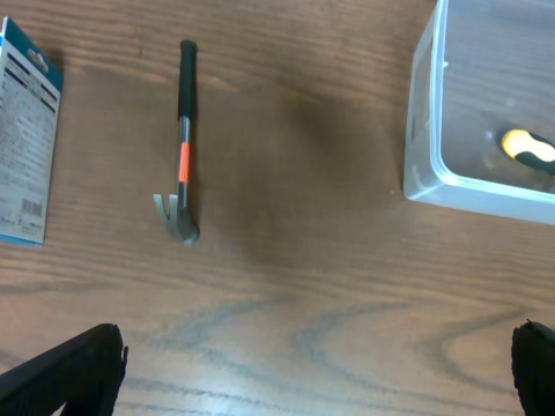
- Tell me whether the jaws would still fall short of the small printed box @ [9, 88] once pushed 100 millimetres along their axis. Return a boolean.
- true
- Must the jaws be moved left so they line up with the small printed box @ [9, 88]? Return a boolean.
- true
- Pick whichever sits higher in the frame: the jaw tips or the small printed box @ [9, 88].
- the small printed box @ [9, 88]
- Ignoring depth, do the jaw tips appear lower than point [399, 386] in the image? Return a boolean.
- false
